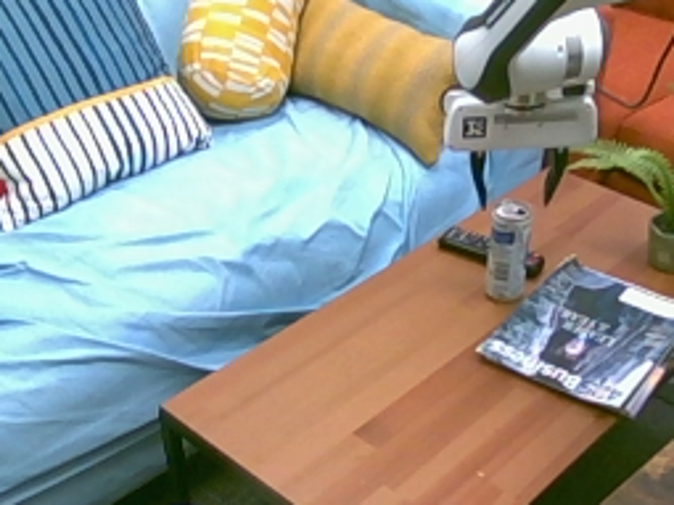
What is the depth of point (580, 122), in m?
1.356
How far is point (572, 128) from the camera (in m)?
1.360
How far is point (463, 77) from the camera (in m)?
1.184
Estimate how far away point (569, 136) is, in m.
1.367
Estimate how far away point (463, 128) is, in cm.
135.4
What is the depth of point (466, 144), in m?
1.368
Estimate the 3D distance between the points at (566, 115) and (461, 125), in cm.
13.7
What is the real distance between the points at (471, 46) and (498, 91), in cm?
5.8
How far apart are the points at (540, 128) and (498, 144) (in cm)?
5.8
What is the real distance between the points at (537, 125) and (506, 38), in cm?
26.6
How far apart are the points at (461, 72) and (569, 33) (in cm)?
12.8
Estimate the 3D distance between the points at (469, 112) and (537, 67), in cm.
18.5
